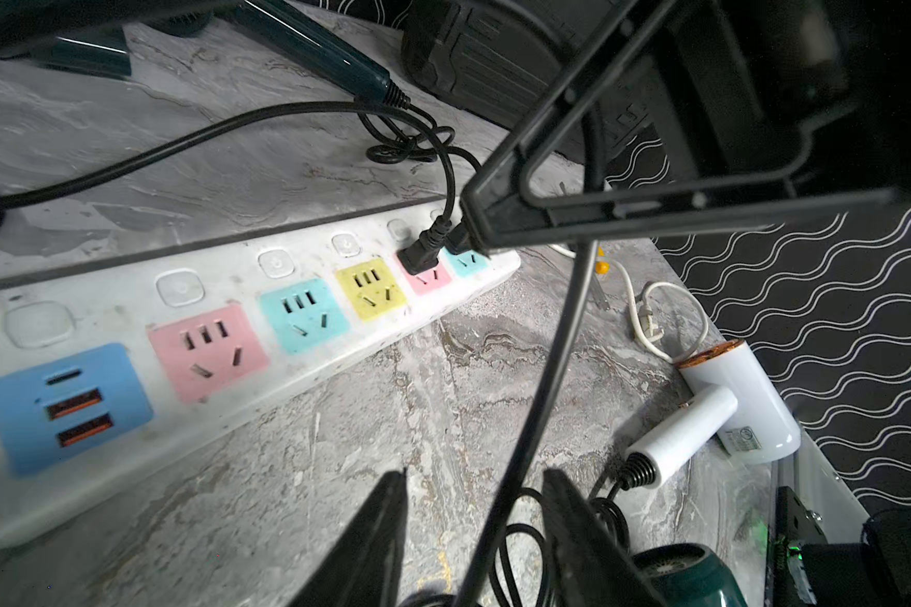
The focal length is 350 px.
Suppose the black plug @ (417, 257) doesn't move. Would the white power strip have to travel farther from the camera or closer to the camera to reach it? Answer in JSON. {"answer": "farther"}
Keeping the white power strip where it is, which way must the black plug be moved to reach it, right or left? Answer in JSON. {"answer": "left"}
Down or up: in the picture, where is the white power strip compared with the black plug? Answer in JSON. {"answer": "down"}
